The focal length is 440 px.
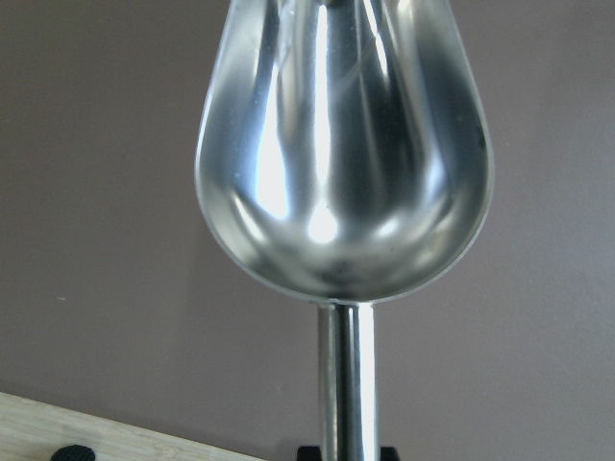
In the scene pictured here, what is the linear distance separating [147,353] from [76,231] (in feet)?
0.38

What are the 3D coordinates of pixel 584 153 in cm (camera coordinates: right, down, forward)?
(21.4, -5.9, 34.4)

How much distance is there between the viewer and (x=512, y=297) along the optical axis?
0.36 meters

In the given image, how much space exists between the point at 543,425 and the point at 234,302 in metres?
0.28

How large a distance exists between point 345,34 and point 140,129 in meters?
0.24

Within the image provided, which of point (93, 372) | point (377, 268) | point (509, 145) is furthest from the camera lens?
point (93, 372)

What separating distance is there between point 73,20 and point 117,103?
67 mm

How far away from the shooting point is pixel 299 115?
0.15 m

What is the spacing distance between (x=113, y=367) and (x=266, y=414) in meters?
0.14

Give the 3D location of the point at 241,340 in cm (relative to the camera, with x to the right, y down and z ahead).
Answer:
(-5.6, 9.3, 36.9)

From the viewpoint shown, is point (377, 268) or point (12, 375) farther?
point (12, 375)

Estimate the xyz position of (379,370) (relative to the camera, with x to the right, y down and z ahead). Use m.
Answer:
(0.059, 0.118, 0.372)

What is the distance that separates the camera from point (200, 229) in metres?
0.36

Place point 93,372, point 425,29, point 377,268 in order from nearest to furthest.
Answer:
point 377,268 < point 425,29 < point 93,372

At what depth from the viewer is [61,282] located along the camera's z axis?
14.27 inches

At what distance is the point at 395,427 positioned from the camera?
1.245ft

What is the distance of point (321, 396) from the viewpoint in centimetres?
11.7

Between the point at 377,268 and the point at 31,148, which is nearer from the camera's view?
the point at 377,268

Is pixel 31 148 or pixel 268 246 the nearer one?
pixel 268 246

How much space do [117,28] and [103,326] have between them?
235mm

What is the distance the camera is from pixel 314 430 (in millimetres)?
379

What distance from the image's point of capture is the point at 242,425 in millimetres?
380

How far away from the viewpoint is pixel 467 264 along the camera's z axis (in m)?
0.36
